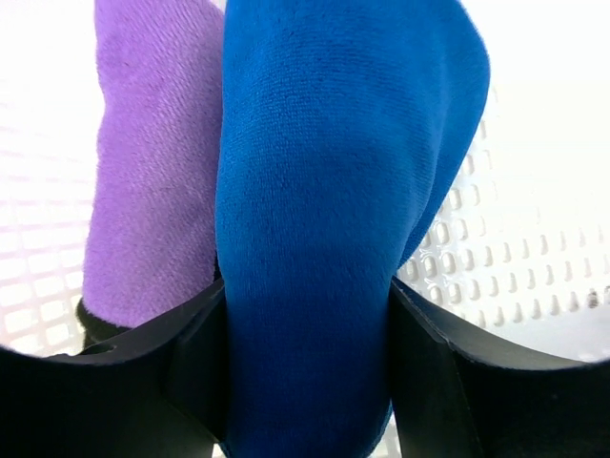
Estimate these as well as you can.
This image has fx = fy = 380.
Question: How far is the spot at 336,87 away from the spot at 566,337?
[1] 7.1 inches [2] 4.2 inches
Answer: 1

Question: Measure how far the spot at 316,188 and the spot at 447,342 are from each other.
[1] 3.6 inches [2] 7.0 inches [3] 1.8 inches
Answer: 3

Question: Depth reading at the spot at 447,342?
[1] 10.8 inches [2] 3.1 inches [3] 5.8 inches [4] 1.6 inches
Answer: 2

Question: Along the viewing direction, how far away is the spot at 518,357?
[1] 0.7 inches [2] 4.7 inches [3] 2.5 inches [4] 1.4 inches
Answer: 3

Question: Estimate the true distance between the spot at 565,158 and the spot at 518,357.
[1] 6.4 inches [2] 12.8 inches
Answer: 1

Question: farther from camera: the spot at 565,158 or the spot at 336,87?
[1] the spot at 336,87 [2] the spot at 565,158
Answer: 2

